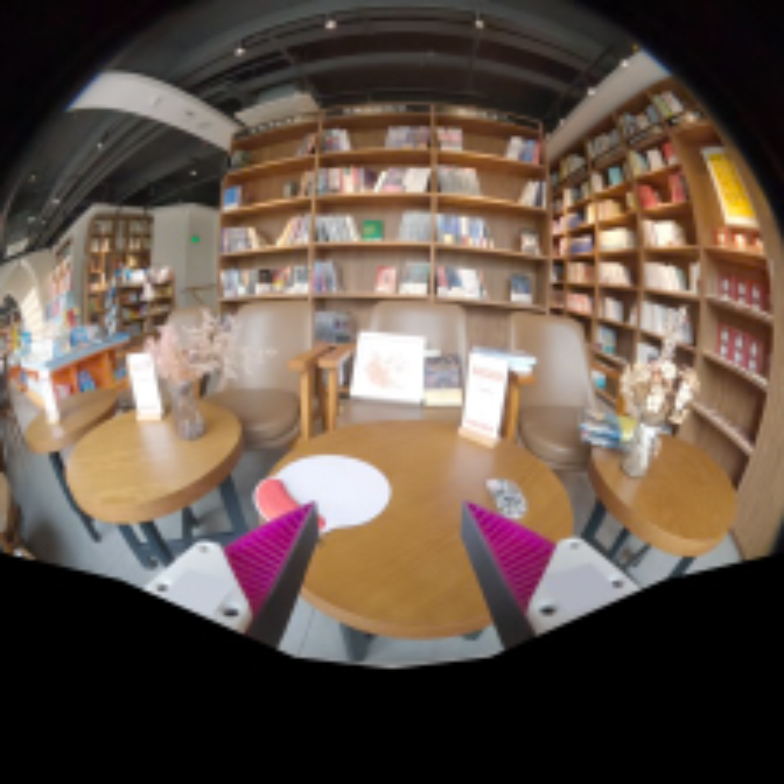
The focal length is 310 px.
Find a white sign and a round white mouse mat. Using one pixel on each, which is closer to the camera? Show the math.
White sign: at (390, 365), depth ≈ 131.5 cm
Round white mouse mat: at (334, 488), depth ≈ 56.0 cm
Compare the depths: 56.0 < 131.5
Closer: round white mouse mat
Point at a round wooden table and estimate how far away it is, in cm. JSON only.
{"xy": [414, 554], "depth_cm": 41.6}
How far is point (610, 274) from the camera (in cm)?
233.4
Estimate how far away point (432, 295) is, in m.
2.108
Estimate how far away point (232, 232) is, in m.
2.017
